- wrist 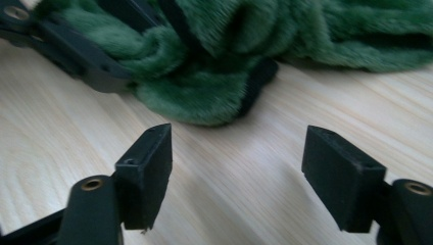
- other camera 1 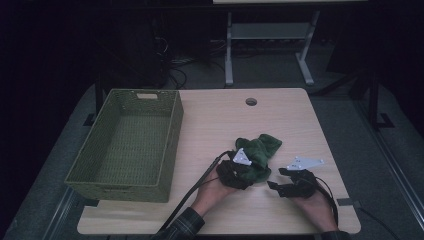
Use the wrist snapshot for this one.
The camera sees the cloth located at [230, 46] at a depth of 13.7 cm.
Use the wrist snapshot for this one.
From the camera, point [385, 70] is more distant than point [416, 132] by 2.2 cm.
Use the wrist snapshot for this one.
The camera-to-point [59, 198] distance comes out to 11.7 cm.
